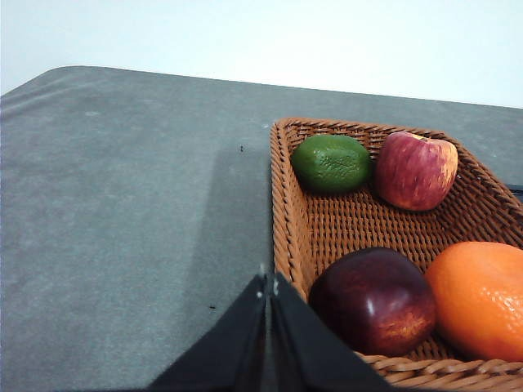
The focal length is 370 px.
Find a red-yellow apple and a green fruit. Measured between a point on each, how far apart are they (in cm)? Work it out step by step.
Red-yellow apple: pixel (417, 167), depth ≈ 32.5 cm
Green fruit: pixel (331, 163), depth ≈ 34.2 cm
Offset across the image ≈ 7.2 cm
Depth offset = 34.2 − 32.5 = 1.7 cm
Total distance = √(offset across the image² + depth offset²) = √(7.2² + 1.7²) = 7.4 cm
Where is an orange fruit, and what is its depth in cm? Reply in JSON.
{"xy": [475, 278], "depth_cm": 21.3}
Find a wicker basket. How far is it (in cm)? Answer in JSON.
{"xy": [319, 229], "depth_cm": 32.8}
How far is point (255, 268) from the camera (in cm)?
29.5
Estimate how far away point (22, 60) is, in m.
0.680
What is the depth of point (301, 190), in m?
0.361
